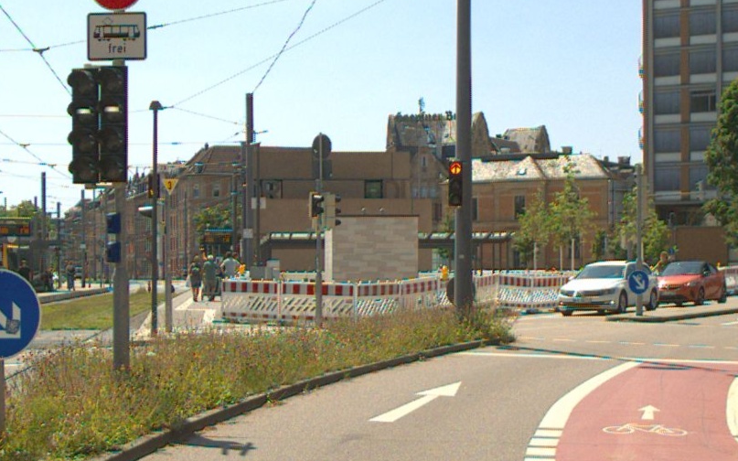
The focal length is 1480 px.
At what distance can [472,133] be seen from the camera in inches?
1095

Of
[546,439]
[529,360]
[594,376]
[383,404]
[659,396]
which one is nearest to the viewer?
[546,439]

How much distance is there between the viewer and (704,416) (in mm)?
15650

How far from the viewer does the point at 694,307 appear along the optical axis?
4192 cm

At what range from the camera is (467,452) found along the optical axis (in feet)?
40.6

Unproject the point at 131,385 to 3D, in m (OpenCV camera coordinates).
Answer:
(-1.95, 1.21, 12.06)

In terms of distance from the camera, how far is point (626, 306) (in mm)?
37368

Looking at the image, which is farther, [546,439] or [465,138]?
[465,138]

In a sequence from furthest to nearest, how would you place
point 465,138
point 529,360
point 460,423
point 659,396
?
point 465,138 → point 529,360 → point 659,396 → point 460,423

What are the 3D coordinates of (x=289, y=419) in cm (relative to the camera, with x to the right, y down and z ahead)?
(-80, 181, 1482)

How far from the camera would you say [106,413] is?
11043 mm

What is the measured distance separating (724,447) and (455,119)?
609 inches

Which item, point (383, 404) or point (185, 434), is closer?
point (185, 434)

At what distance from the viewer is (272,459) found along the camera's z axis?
11731 mm

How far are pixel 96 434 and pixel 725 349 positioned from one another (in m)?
17.9

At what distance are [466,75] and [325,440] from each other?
51.6 feet

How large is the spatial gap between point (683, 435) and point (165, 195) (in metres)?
21.5

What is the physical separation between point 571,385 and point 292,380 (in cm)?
401

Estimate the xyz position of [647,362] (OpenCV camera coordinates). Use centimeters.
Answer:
(443, 200, 2339)

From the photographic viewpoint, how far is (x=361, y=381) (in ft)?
62.9

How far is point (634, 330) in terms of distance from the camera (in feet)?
108

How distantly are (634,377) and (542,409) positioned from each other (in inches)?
194

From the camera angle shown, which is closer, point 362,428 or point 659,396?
point 362,428
